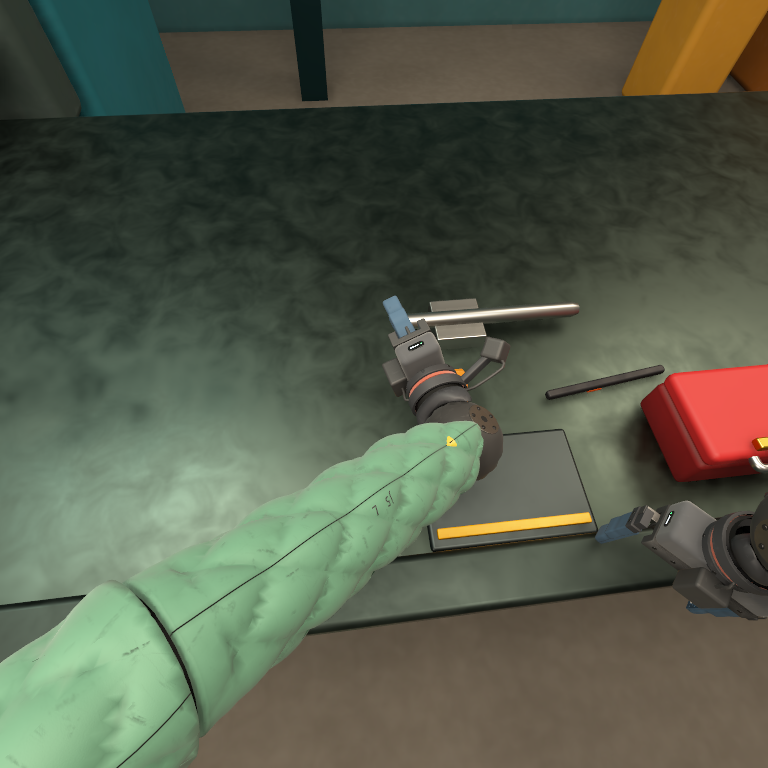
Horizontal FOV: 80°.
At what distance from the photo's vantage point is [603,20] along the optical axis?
328.7 centimetres

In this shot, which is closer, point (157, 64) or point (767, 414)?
point (767, 414)

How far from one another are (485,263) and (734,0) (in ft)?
7.906

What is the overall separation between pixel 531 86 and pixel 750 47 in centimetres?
131.5

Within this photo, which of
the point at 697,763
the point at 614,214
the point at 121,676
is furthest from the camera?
the point at 697,763

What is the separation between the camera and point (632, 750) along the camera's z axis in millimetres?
1161

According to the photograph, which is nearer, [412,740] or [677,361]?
[677,361]

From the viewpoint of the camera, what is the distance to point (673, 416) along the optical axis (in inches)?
24.59

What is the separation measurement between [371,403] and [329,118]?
0.762 m

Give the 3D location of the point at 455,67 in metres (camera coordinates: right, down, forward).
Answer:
(0.453, -2.005, 2.907)

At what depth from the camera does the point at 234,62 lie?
2.865 meters

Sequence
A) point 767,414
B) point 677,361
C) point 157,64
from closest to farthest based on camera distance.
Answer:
point 767,414 < point 677,361 < point 157,64

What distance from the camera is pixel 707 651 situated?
1279mm

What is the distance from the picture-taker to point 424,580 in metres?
0.525

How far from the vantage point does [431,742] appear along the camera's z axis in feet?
3.801

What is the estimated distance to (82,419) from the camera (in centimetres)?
66.1

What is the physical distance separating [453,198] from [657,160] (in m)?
0.490

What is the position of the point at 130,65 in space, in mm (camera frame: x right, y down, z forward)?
(-826, -1037, 1495)

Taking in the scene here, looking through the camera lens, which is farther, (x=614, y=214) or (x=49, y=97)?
(x=49, y=97)

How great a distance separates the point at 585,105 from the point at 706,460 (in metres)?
0.964

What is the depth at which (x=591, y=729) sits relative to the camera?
118.1 centimetres

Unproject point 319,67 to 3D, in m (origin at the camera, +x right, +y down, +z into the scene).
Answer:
(-0.354, -1.736, 2.518)

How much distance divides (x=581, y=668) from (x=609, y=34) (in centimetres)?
389.8
